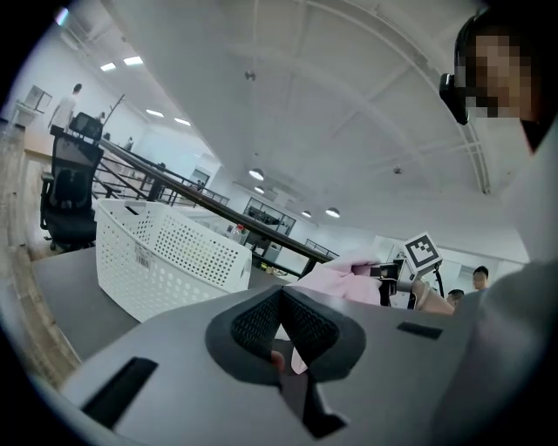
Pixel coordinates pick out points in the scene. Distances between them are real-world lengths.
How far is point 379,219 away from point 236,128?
552.3 centimetres

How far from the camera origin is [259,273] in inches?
31.51

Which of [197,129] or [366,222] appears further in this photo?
[366,222]

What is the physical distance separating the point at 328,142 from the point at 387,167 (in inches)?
67.83

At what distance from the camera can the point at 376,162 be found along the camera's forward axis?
2.893 meters

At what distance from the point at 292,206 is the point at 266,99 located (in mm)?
5423

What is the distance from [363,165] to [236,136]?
4104 mm

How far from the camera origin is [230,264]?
409mm

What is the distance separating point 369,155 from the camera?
9.292 ft

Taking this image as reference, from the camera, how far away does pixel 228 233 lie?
8.028m

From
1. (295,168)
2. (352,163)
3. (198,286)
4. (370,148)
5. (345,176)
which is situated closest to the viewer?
(198,286)

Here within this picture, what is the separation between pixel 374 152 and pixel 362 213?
268.8cm

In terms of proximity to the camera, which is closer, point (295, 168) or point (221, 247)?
point (221, 247)

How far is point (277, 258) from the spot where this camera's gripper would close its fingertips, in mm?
9068

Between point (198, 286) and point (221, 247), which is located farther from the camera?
point (221, 247)

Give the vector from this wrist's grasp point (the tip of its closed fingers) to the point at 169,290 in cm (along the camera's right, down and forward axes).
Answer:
(-18.8, 5.9, 5.2)

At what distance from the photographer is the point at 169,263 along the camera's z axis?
0.516 ft

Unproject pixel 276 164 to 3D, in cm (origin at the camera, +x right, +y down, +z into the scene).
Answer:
(-17.5, -238.2, 523.5)

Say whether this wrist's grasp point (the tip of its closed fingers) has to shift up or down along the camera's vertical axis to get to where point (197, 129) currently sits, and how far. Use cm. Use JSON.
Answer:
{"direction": "up", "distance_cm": 223.8}

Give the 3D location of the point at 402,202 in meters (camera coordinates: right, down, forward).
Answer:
(3.676, -0.572, 3.160)

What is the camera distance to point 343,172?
3.918m

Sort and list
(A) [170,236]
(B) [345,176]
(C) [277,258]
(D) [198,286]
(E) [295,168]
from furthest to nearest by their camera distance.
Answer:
1. (C) [277,258]
2. (E) [295,168]
3. (B) [345,176]
4. (A) [170,236]
5. (D) [198,286]

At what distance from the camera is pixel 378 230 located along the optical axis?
3777mm

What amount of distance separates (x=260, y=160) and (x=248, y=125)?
6.072 feet

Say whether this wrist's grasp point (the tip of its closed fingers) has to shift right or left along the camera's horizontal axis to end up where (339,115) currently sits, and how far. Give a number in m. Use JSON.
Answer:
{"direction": "right", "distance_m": 1.249}

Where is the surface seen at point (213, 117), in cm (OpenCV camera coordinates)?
(-163.7, -252.3, 249.3)

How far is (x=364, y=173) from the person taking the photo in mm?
3488
